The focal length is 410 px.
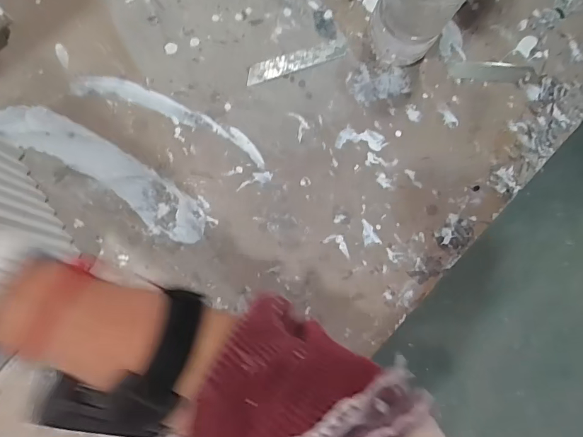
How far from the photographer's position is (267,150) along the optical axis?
373 mm

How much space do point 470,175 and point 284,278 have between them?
0.672ft

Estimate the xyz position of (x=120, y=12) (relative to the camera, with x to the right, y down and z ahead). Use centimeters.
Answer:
(-15.0, -18.2, 37.2)

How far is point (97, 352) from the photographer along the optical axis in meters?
0.185

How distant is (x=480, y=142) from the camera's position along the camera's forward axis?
39.2 cm

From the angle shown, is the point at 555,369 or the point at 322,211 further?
the point at 555,369

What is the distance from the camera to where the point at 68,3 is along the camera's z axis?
0.370 m

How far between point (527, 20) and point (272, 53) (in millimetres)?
267

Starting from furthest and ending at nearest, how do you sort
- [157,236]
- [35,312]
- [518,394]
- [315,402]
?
[518,394], [157,236], [315,402], [35,312]

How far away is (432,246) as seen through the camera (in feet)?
1.229

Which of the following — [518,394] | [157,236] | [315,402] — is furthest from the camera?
[518,394]

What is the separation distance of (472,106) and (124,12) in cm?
33.1

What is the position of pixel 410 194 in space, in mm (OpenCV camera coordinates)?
(113, -22, 380)

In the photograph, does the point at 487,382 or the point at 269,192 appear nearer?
the point at 269,192

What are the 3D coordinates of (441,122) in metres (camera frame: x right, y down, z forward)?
(0.146, -0.093, 0.390)

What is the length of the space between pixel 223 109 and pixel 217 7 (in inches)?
3.77

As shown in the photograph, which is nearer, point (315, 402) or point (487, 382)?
point (315, 402)

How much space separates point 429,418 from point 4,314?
19.7cm

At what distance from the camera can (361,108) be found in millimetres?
383

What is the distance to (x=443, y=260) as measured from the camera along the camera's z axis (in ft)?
1.227

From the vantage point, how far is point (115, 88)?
14.44 inches

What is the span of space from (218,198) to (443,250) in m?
0.212

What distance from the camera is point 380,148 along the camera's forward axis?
0.380m
